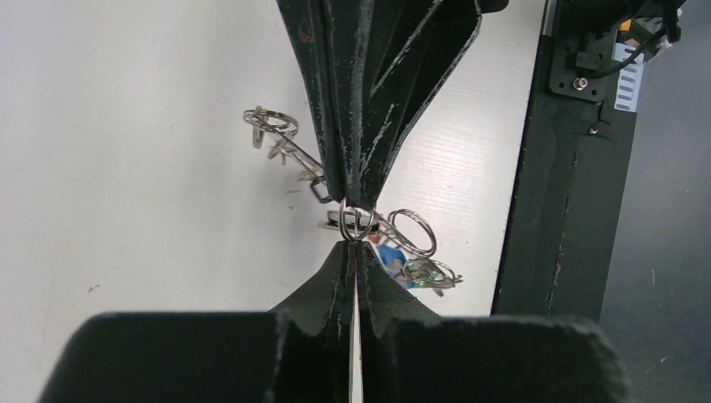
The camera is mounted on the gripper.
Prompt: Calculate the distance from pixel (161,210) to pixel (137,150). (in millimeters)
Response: Estimated: 62 millimeters.

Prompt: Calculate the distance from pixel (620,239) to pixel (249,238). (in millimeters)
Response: Estimated: 415 millimeters.

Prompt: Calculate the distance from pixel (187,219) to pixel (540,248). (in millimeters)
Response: Estimated: 377 millimeters.

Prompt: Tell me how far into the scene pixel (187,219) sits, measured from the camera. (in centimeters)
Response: Close to 36.0 centimeters.

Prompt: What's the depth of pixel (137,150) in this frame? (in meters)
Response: 0.351 meters from the camera.

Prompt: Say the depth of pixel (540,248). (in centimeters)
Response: Maybe 40.5 centimeters.

